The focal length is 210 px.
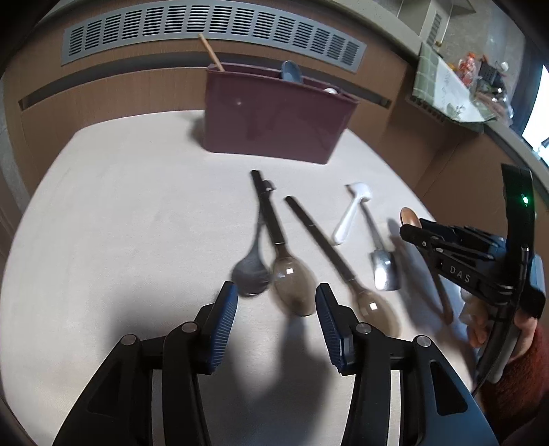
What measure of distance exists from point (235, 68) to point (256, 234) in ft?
0.74

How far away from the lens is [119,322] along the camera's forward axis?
10.0cm

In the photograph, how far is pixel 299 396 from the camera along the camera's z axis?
0.10 metres

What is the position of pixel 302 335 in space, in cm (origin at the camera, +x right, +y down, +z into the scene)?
(1.9, 7.0, 12.9)

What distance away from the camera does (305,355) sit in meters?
0.12

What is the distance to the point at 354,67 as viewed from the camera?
0.33m

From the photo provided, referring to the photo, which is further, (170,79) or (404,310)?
(170,79)

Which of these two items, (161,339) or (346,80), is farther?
(346,80)

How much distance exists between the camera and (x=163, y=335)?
0.11 meters

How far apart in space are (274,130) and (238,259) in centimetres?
16.2

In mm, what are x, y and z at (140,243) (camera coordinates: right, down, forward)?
(-106, 9, 141)

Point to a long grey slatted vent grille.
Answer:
[205, 31]

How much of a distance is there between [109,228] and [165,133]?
0.18m

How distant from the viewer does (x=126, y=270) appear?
4.88 inches

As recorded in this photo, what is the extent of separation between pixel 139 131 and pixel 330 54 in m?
0.37

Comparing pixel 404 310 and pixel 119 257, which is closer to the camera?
pixel 119 257

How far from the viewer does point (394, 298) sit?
0.17 meters

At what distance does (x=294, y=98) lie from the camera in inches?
7.88
